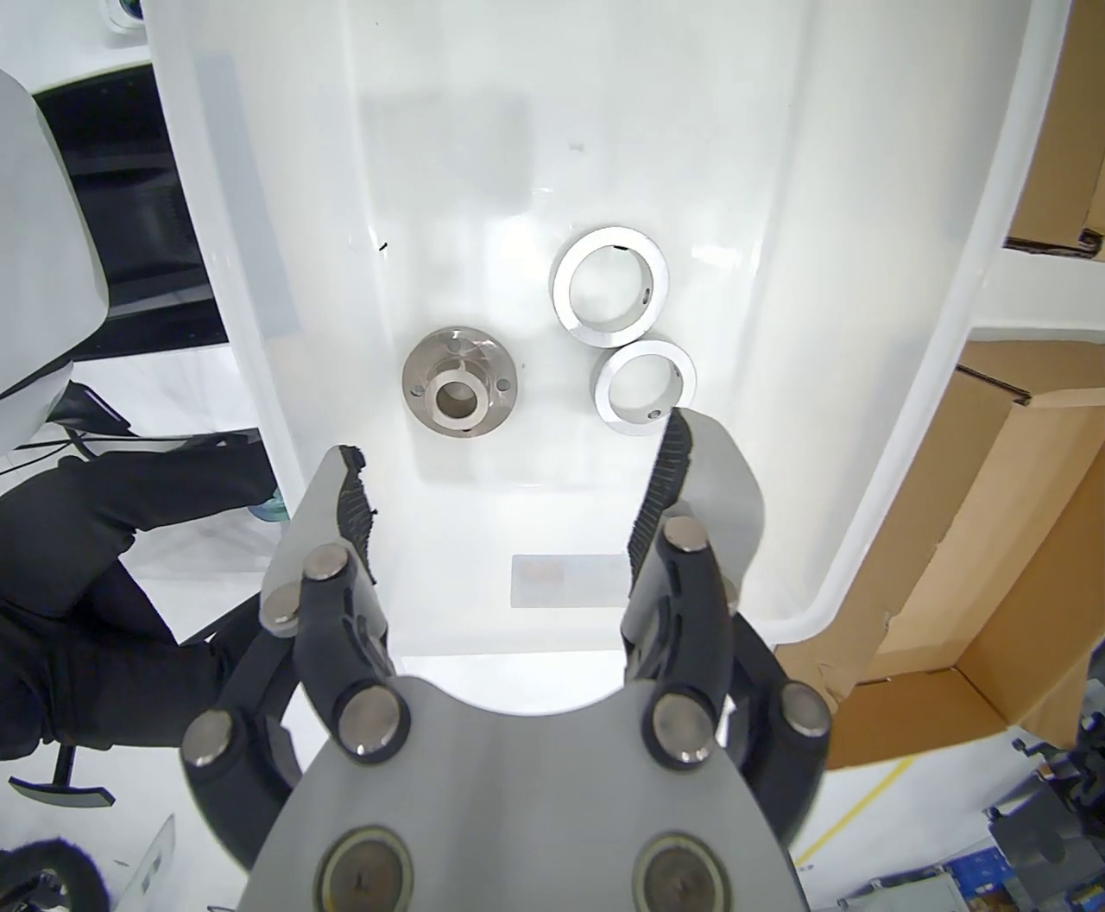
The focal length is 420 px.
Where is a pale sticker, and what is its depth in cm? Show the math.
Position in the image: (568, 580)
Edges: (569, 554), (570, 607)
Size in pixels = √((570 - 569)² + (607 - 554)²) = 53 px
Physical size ≈ 2.5 cm
Depth = focal length × physical size / size in pixels = 420 × 2.5 / 53 = 19.8 cm
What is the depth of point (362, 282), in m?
0.185
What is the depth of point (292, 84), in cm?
14.9
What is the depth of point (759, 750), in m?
0.062
